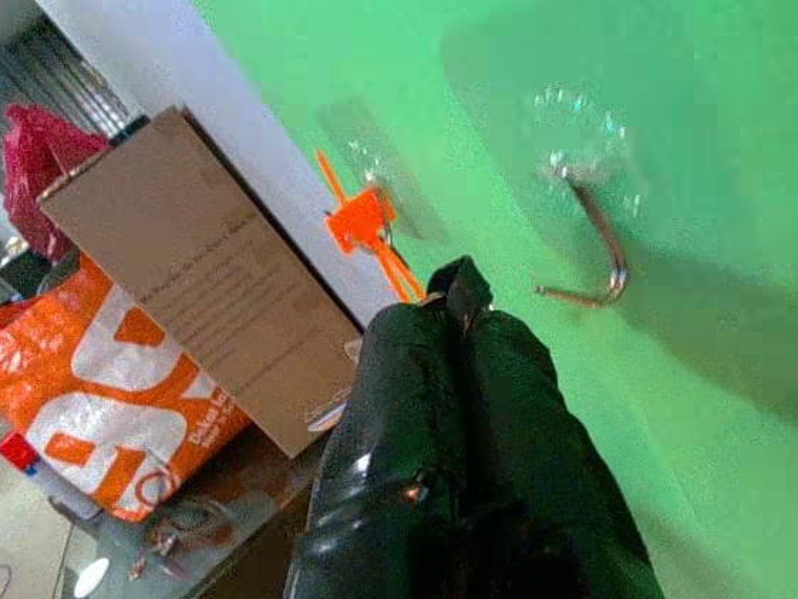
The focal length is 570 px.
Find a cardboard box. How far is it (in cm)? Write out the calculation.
Pixel: (157, 208)
Endpoints: (166, 330), (271, 224)
Size in the image = sqrt((271 - 166)^2 + (330 - 224)^2) = 149 px
Actual size ≈ 15.9 cm
Distance = focal length * actual size / size in the image = 570 * 15.9 / 149 = 60.8 cm
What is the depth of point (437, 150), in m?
0.140
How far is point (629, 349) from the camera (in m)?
0.124
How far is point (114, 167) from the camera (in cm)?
55.6
